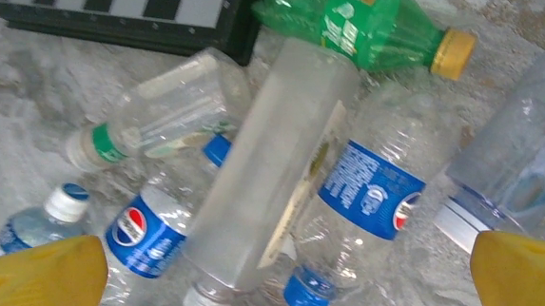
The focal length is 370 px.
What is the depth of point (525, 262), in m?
0.075
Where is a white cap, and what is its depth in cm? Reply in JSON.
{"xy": [68, 203], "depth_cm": 31.2}
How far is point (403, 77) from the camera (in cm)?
27.9
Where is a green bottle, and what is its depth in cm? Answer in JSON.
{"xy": [361, 16], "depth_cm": 23.7}
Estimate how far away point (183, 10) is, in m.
0.317
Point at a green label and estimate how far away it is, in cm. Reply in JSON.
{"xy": [104, 144], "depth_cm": 30.7}
